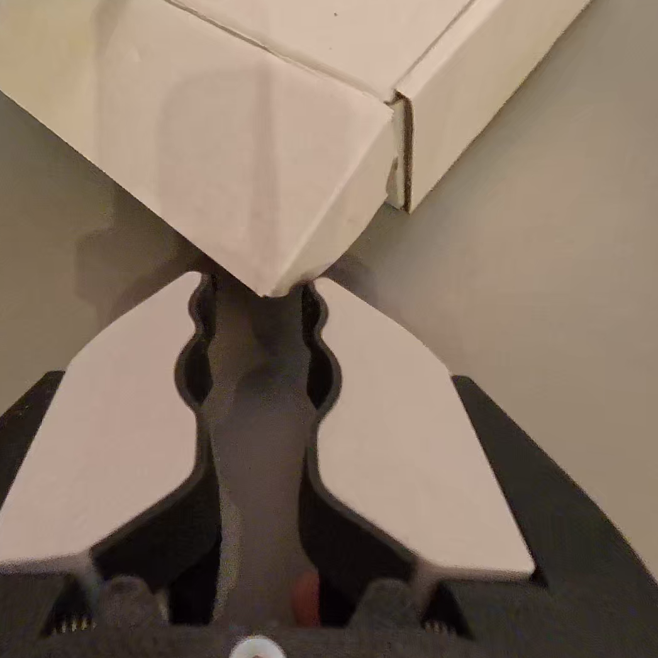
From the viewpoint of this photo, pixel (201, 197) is 0.129 metres away.
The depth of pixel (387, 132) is 0.120 metres.
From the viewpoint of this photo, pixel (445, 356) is 0.153 metres away.
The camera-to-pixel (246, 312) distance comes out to 0.164 metres.
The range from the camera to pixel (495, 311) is 0.155 metres.
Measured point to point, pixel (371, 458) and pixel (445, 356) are 0.080 metres apart.
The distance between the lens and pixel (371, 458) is 0.078 metres.
